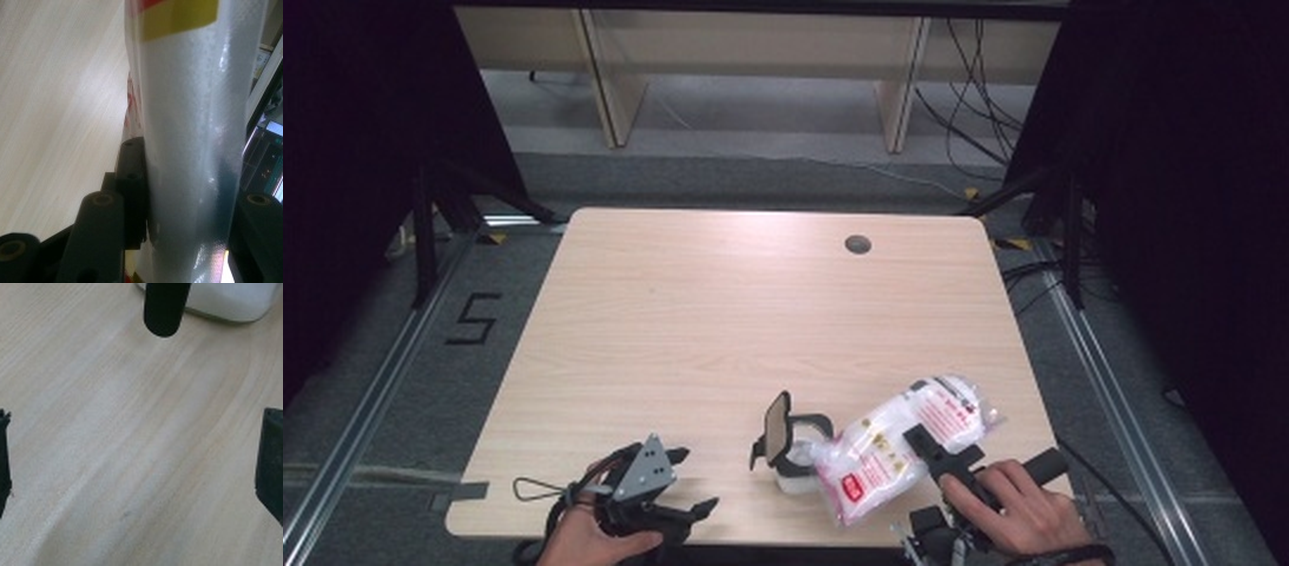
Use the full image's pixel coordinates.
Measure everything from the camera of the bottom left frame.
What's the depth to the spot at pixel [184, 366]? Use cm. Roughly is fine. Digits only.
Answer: 17
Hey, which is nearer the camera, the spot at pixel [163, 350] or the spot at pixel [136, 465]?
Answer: spot at pixel [136, 465]
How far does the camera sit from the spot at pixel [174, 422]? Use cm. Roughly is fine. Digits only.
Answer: 16
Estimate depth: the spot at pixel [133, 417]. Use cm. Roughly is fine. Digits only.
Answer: 16
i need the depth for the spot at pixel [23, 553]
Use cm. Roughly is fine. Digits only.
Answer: 13
